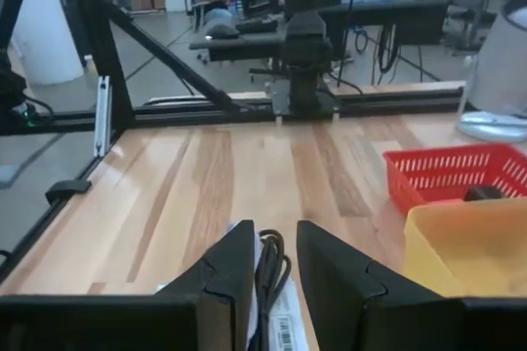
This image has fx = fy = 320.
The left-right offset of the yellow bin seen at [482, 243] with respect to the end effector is 220 mm right.
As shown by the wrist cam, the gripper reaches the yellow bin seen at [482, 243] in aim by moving down.
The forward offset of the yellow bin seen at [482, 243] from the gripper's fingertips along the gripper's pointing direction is 170 mm.
